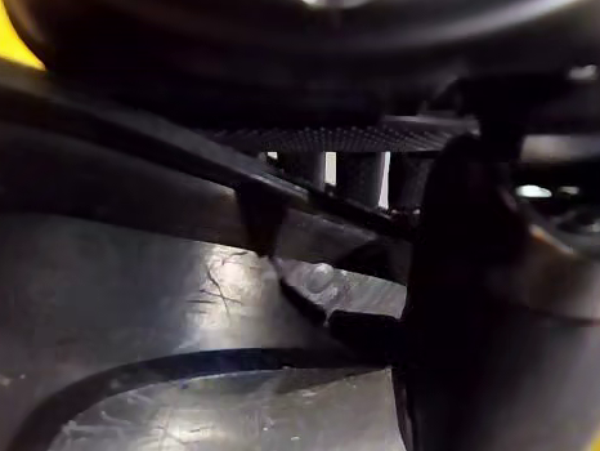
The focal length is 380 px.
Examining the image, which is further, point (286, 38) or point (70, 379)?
point (70, 379)

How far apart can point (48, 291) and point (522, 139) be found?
0.08 meters

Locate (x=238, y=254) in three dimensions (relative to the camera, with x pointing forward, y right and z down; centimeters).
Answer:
(7.4, -1.1, 0.6)

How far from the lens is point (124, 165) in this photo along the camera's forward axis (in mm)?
61

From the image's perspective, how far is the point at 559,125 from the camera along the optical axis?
0.05 metres

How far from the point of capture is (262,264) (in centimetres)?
7.4

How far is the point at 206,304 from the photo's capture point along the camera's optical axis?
0.07 metres

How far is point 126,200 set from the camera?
0.07 metres

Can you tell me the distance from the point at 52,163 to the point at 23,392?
40mm

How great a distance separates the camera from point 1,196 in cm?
6.0

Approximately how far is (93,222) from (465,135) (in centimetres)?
6.2

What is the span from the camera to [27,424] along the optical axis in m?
0.07

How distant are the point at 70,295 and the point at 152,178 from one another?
26mm

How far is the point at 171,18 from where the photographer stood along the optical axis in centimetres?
4.8

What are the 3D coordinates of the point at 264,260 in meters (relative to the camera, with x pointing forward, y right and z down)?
(0.074, -0.007, 0.007)

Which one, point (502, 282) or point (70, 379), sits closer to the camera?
point (502, 282)

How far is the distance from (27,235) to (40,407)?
0.103 ft

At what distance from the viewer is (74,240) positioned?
0.218 feet

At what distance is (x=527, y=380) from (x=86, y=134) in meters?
0.07

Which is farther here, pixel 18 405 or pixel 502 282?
pixel 18 405

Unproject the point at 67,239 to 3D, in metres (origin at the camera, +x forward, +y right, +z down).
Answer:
(0.066, -0.038, 0.002)
